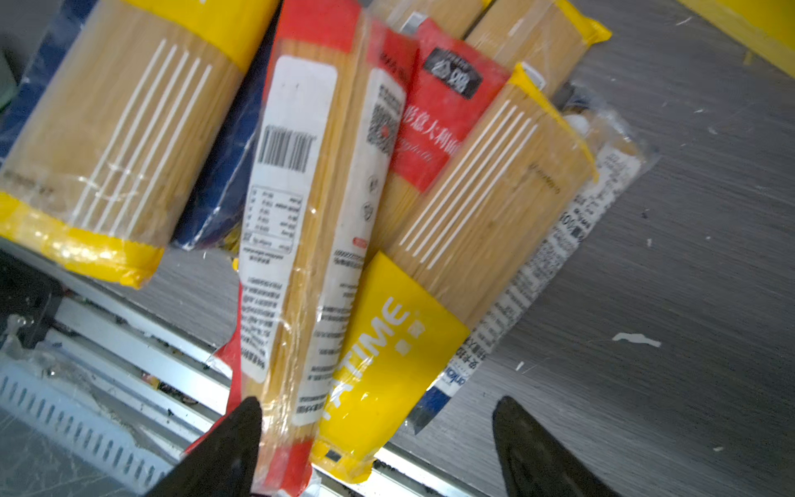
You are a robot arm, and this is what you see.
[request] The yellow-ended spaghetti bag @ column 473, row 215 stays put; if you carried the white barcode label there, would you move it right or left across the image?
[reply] right
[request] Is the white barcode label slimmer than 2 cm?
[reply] no
